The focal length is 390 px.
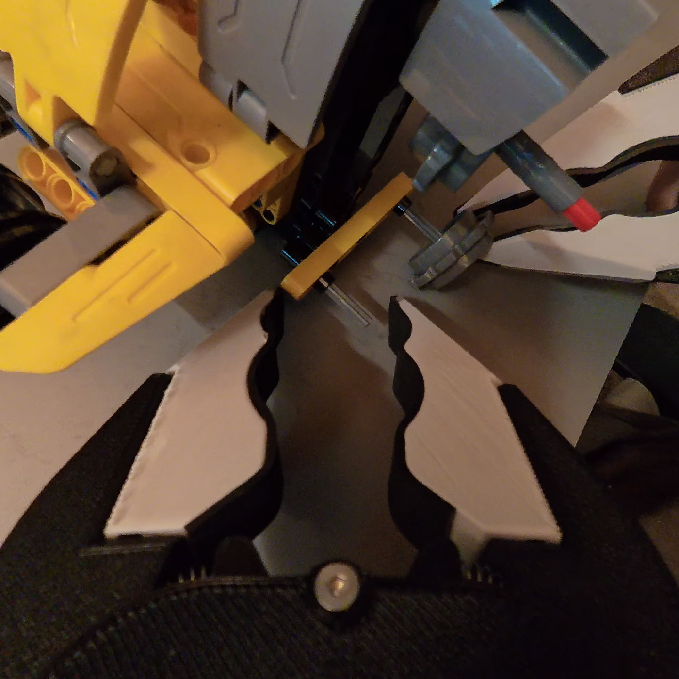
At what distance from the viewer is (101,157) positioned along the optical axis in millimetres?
66

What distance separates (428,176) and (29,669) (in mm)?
105

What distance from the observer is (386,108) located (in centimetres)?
9.3

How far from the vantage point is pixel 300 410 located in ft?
0.478

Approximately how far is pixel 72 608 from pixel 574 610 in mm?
68

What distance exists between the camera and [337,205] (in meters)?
0.131

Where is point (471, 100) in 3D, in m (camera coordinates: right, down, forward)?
(0.021, -0.039, 0.063)

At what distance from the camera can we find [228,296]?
148 mm

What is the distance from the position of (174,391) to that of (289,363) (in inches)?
2.44

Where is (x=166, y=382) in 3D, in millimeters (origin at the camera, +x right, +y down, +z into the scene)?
(-41, 10, 92)

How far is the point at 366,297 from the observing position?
16.5 centimetres

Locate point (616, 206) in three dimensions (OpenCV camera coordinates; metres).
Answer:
(0.163, -0.079, 0.229)

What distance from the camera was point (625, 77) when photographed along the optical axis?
10.36 inches

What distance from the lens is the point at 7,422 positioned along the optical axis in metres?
0.118

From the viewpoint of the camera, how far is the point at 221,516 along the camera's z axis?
0.213 ft

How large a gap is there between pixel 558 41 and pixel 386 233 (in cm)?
12.2
